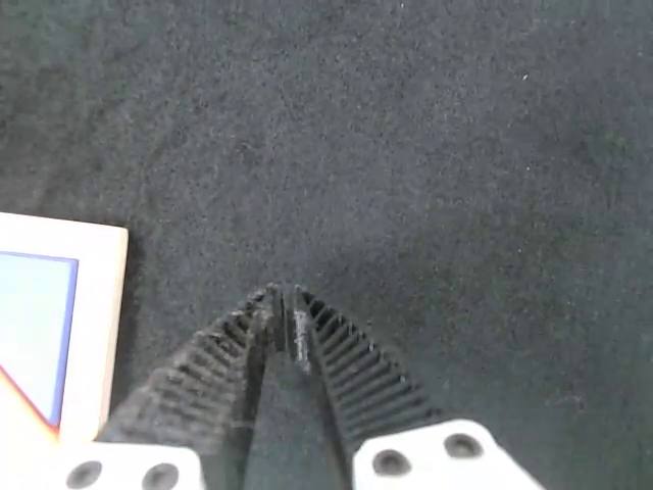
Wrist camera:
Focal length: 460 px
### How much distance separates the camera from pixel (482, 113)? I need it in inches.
6 in

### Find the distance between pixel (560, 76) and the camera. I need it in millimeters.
165 mm

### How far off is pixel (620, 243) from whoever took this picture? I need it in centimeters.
17 cm

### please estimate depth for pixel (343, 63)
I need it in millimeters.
153 mm

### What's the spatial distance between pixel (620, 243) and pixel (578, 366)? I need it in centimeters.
5 cm

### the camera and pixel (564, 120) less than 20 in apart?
Yes

